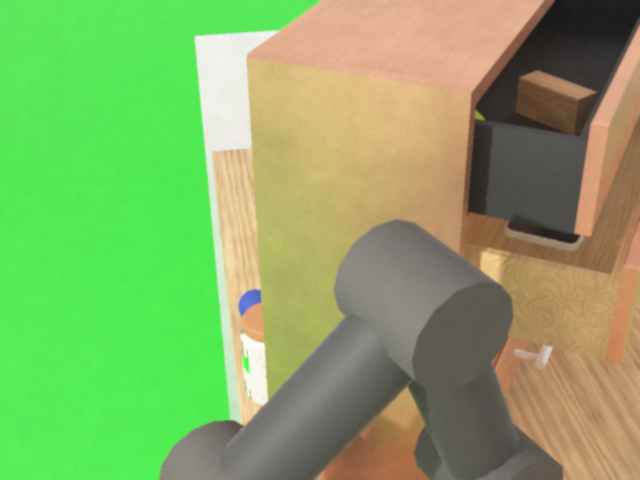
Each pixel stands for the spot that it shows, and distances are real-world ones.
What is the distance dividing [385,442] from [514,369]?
0.807 ft

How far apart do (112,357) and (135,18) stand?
7.980 ft

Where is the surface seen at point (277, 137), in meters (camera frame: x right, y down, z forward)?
(-0.034, -0.081, 0.738)

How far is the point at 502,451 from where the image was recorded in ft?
2.255

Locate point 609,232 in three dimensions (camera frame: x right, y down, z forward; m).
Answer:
(0.279, -0.007, 0.896)

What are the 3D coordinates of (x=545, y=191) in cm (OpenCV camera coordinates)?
(16.7, -3.6, 68.8)

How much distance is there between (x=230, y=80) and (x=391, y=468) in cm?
82.8

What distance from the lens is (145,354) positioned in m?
2.199

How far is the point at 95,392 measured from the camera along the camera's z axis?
208.9 centimetres

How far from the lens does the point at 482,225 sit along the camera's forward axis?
35.86 inches

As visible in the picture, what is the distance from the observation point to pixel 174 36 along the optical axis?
13.191ft

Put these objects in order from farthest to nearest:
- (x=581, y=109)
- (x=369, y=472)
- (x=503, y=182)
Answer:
(x=369, y=472)
(x=581, y=109)
(x=503, y=182)

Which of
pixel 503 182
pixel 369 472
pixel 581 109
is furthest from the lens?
pixel 369 472

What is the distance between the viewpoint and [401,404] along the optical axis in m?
0.826

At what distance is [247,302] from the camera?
3.767 ft

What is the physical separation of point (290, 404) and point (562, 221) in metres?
0.247

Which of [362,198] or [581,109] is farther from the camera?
[581,109]

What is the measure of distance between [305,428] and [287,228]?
213 mm

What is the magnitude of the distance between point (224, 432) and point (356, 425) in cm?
11.6

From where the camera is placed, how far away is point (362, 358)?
0.595 meters

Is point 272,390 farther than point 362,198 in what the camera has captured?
Yes

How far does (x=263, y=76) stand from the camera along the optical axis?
714 millimetres
